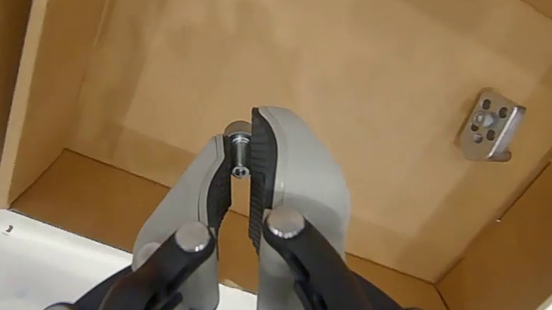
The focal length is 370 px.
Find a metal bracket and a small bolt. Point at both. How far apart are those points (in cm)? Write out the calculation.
Metal bracket: pixel (489, 125), depth ≈ 22.1 cm
Small bolt: pixel (237, 151), depth ≈ 12.6 cm
Offset in the image plane ≈ 14.9 cm
Depth offset = 22.1 - 12.6 = 9.5 cm
Straight-line distance = √(offset in the image plane² + depth offset²) = √(14.9² + 9.5²) = 17.7 cm
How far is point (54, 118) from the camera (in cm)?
19.7
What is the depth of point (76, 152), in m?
0.239
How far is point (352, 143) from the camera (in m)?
0.242
